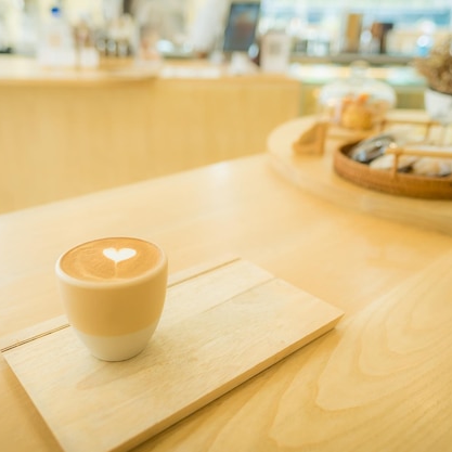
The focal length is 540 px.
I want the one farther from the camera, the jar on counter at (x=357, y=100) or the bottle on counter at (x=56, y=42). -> the bottle on counter
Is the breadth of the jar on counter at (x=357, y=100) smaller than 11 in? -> yes
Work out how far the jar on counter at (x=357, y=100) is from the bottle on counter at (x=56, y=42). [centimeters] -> 128.2 cm
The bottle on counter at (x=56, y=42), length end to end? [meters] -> 0.227 m
